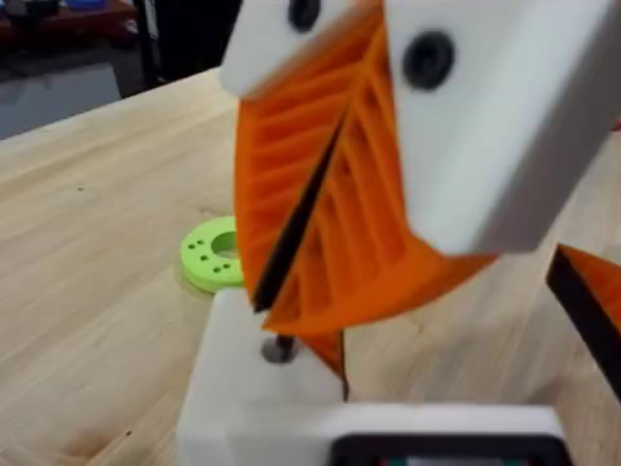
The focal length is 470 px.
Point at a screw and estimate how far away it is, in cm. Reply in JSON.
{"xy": [277, 348], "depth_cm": 12.8}
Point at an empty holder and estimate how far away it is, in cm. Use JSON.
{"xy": [245, 387], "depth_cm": 11.2}
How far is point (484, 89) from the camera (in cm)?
6.7
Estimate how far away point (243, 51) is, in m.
0.110
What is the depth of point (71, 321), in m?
0.356
